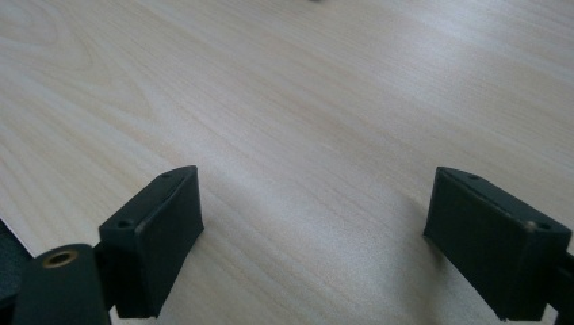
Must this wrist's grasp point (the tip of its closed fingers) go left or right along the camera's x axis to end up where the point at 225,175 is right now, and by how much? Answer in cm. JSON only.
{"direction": "left", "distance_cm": 3.4}

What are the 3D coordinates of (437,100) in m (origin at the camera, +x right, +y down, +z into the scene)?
(0.072, -0.029, 0.139)

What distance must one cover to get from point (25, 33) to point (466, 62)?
237 millimetres

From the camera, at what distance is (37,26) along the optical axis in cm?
16.3

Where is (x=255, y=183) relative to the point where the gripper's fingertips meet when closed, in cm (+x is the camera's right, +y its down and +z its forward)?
(-2.1, 0.2, 0.6)

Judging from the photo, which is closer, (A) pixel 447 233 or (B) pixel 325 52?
(A) pixel 447 233

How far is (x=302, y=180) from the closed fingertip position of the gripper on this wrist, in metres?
0.007

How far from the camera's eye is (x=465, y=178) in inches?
3.13

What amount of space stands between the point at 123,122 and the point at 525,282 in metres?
0.15

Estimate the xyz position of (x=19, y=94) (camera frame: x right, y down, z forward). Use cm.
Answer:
(-12.8, -3.3, 14.1)

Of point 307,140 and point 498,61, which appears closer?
point 307,140

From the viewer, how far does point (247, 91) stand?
141mm

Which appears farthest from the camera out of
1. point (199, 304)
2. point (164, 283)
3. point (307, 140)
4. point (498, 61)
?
point (498, 61)

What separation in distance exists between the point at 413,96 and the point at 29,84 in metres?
0.19

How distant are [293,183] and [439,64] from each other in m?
0.10

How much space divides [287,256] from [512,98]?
0.428 feet

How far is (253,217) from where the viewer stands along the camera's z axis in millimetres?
112

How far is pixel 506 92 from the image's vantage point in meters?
0.14

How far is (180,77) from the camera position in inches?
5.72

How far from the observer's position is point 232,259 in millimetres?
105

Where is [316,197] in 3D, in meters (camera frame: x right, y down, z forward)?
(0.012, 0.014, 0.116)

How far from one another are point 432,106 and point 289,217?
8.6 cm

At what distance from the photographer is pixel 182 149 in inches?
4.97

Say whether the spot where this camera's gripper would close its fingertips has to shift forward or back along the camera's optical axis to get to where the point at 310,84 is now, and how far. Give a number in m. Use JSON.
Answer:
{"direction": "forward", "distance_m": 0.030}

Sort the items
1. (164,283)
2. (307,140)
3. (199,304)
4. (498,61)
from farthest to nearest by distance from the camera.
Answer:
1. (498,61)
2. (307,140)
3. (199,304)
4. (164,283)

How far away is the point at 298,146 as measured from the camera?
126mm

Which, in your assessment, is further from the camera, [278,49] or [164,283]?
[278,49]
